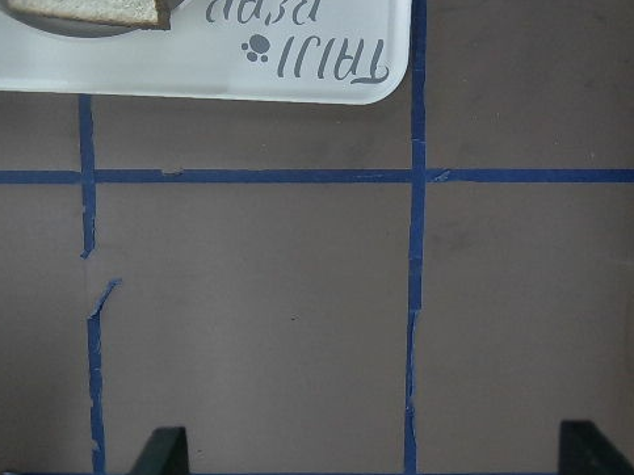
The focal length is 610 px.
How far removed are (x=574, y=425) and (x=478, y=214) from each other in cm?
32.4

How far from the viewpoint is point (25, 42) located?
436 mm

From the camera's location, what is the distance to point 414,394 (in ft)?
1.553

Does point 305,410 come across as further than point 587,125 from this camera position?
Yes

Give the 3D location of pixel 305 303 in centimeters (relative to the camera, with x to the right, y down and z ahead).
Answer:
(-0.9, 5.0, 46.4)

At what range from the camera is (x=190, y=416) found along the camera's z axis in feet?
1.562

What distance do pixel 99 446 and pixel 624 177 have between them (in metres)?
0.447

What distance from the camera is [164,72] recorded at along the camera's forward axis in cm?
43.8

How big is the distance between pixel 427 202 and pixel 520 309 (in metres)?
0.108

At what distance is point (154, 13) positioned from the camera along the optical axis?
38.4cm

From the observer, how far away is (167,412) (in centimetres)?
47.5

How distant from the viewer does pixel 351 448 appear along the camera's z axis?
481mm

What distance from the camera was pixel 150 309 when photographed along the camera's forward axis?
462mm

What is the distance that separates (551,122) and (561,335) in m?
0.161

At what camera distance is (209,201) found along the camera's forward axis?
45.2cm

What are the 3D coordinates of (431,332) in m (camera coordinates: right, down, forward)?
(0.087, 0.072, 0.466)

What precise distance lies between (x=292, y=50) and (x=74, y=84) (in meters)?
0.159

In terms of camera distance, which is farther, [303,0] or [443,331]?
[443,331]

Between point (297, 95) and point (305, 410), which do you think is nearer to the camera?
point (297, 95)

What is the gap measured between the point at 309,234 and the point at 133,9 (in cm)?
19.4

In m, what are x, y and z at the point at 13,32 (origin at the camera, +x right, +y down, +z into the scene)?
(-0.218, -0.148, 0.436)
